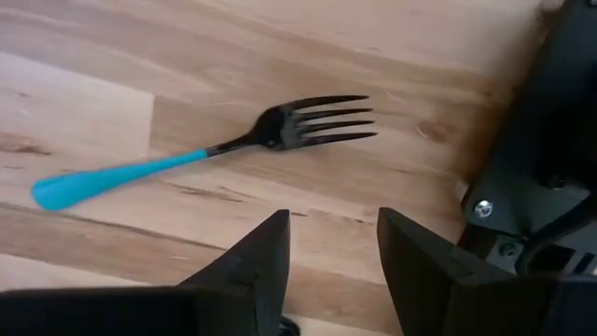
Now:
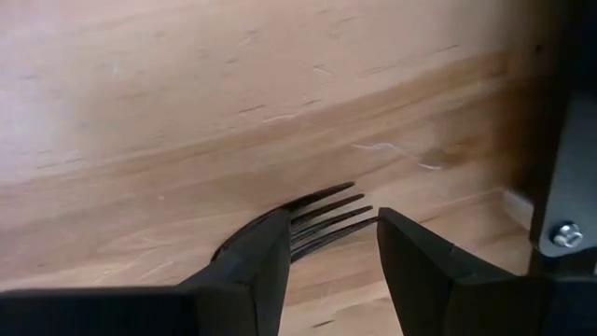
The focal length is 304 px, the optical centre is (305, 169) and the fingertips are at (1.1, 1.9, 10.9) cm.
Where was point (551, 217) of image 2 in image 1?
[477, 194]
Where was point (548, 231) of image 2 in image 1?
[472, 202]
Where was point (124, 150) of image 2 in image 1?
[259, 16]
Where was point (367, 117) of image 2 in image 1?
[401, 76]
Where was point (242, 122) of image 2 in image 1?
[328, 37]
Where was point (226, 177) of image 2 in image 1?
[299, 64]
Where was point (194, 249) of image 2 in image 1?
[253, 102]
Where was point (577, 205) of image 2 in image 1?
[496, 190]
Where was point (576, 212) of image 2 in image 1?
[494, 194]
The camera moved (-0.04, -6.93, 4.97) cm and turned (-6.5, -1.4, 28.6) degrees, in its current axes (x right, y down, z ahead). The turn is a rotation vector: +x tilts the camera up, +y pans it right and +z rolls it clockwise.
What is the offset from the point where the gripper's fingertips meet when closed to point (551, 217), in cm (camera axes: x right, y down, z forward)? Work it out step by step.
Same point in image 1: (477, 194)
Lens distortion: small
Without the rotation = (477, 194) rotated by (6.5, 1.4, -28.6) degrees = (471, 71)
Shift in y = 71 - 217 = -146 px
Pixels from centre = 71 - 169 = -98 px
Depth = (focal length * move down - pixels from centre * move ahead) / shift = (304 * (-6.93) - (-98) * 4.97) / (-146) = (-2106.72 - (-487.06)) / (-146) = -1619.66 / (-146) = 11.1 cm
Right of the camera = (x - centre x) * depth / focal length = (551 - 305) * 11.1 / 304 = 9.0 cm
Down from the camera = (y - centre y) * depth / focal length = (217 - 169) * 11.1 / 304 = 1.8 cm
From the fingertips = (right, down, depth) - fingertips = (9.0, 1.8, 11.1) - (1.1, 1.9, 10.9) = (7.9, -0.1, 0.2) cm
Between the fingers? no
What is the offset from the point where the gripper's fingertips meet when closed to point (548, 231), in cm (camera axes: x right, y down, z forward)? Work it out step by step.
Same point in image 1: (472, 202)
Lens distortion: small
Without the rotation = (472, 202) rotated by (6.5, 1.4, -28.6) degrees = (470, 81)
Shift in y = 81 - 231 = -150 px
Pixels from centre = 81 - 169 = -88 px
Depth = (focal length * move down - pixels from centre * move ahead) / shift = (304 * (-6.93) - (-88) * 4.97) / (-150) = (-2106.72 - (-437.36)) / (-150) = -1669.36 / (-150) = 11.1 cm
Right of the camera = (x - centre x) * depth / focal length = (548 - 305) * 11.1 / 304 = 8.9 cm
Down from the camera = (y - centre y) * depth / focal length = (231 - 169) * 11.1 / 304 = 2.3 cm
From the fingertips = (right, down, depth) - fingertips = (8.9, 2.3, 11.1) - (1.1, 1.9, 10.9) = (7.8, 0.4, 0.2) cm
Between the fingers? no
